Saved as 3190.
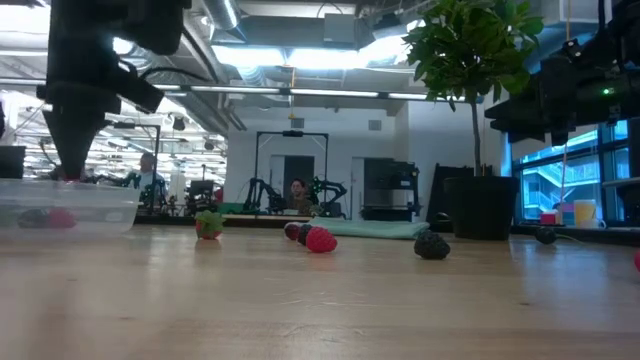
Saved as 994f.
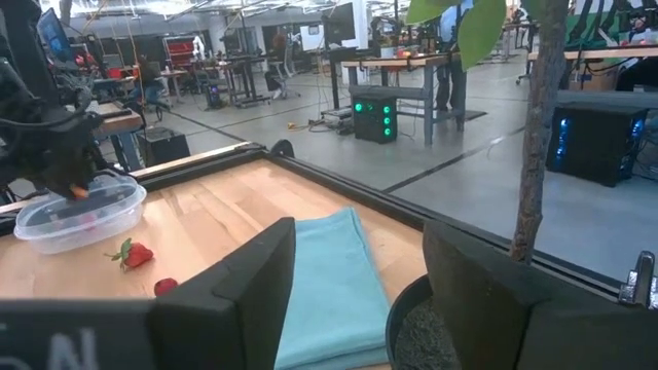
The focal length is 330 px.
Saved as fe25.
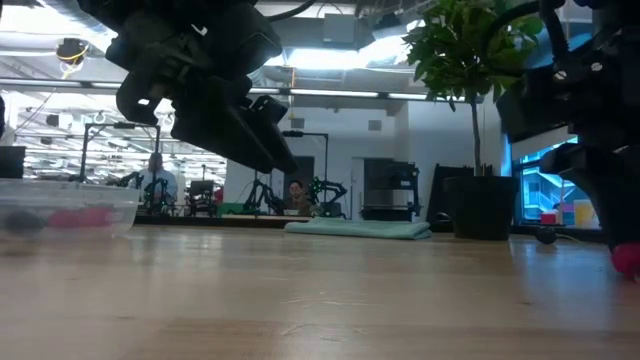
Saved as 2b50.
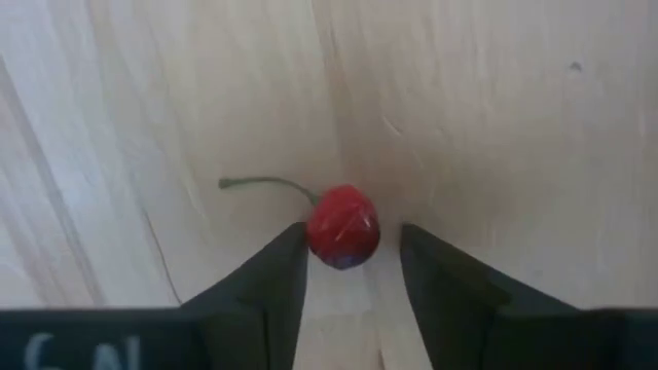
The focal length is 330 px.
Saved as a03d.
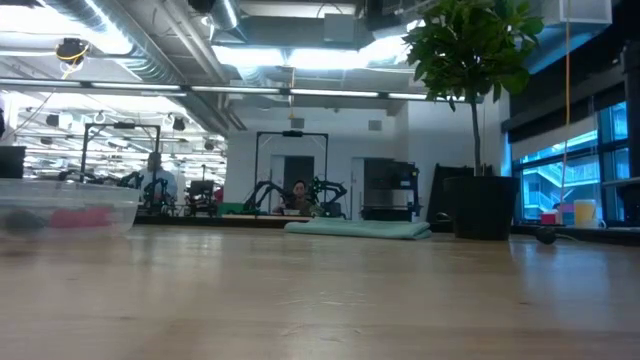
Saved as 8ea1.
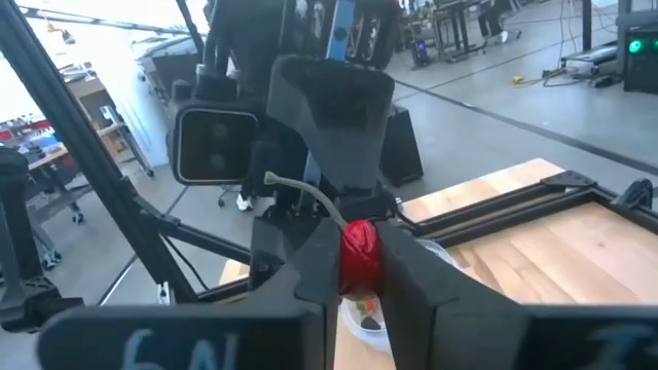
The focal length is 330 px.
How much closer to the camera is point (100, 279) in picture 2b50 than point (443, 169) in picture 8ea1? 98.2 inches
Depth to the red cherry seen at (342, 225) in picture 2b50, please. roughly 3.6 inches
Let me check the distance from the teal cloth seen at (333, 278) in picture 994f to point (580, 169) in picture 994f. roughly 112.3 inches
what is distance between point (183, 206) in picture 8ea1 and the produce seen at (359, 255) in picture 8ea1 roughly 164.4 inches
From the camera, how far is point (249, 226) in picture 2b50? roughly 4.5 inches
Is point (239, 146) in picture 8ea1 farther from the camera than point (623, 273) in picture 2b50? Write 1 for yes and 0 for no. 1
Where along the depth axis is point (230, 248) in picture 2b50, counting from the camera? roughly 4.6 inches
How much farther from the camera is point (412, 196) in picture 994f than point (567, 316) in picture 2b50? 93.5 inches
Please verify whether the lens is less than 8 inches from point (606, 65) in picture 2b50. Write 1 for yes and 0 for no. 1
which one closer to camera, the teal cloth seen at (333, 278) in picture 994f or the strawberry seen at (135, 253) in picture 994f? the teal cloth
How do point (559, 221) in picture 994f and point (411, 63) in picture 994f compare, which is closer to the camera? point (559, 221) in picture 994f
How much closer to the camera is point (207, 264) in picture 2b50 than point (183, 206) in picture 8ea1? 147.7 inches
